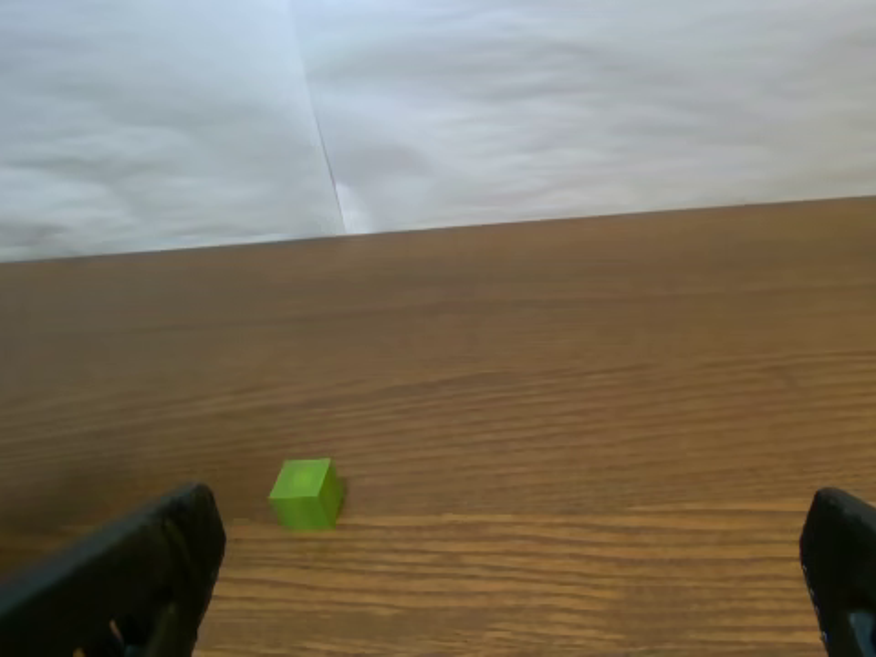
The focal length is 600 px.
Question: Measured side to side, is the green cube larger than 8 centimetres? True or false?
Answer: false

